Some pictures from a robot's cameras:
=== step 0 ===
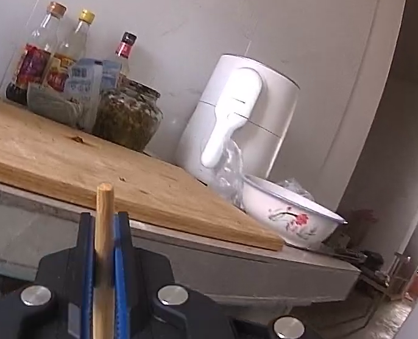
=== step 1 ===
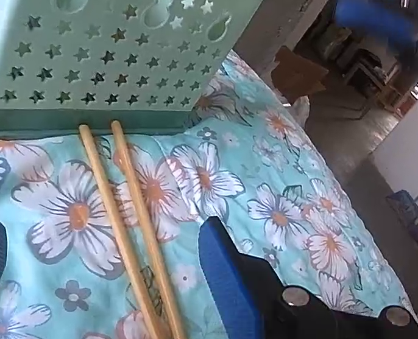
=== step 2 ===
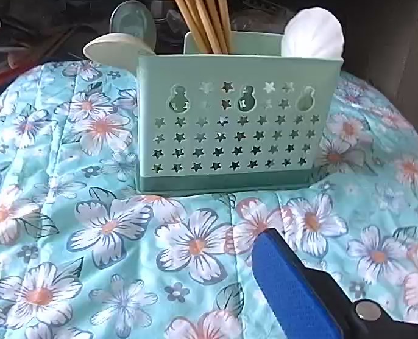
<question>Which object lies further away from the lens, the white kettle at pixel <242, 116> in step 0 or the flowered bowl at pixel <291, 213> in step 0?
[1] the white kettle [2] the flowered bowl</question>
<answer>1</answer>
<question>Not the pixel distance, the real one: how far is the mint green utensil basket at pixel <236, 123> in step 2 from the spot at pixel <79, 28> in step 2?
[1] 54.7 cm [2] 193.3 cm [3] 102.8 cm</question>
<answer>1</answer>
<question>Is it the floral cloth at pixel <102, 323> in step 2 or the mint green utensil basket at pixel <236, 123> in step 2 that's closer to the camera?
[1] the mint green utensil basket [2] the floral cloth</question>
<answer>2</answer>
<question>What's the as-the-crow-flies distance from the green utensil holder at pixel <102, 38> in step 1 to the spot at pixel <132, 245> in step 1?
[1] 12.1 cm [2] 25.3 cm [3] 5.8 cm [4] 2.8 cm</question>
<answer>1</answer>
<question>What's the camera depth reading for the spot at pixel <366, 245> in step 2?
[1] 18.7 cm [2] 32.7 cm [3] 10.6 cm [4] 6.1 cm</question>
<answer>2</answer>
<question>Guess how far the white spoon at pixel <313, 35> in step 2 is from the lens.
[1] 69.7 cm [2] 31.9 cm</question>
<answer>2</answer>
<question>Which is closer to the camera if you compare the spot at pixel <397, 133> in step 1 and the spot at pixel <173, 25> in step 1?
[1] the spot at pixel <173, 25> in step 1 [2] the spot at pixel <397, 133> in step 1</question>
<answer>1</answer>
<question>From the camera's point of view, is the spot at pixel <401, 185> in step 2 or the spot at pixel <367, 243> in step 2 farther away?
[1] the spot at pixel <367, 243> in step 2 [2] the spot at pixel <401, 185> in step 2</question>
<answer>2</answer>
